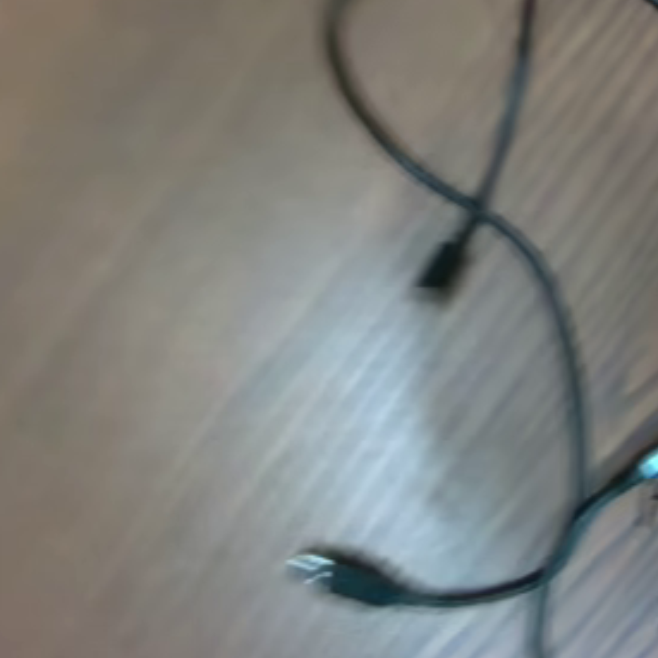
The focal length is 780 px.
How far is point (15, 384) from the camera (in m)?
0.37
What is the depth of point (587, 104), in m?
0.32
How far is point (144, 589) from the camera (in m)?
0.34
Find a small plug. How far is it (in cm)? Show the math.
Pixel: (336, 573)
Opposite edges: (291, 558), (407, 597)
Size in pixels = √((407 − 291)² + (597 − 558)²) = 122 px
Actual size ≈ 5.0 cm
Distance = focal length × actual size ÷ size in pixels = 780 × 5.0 ÷ 122 = 32.0 cm
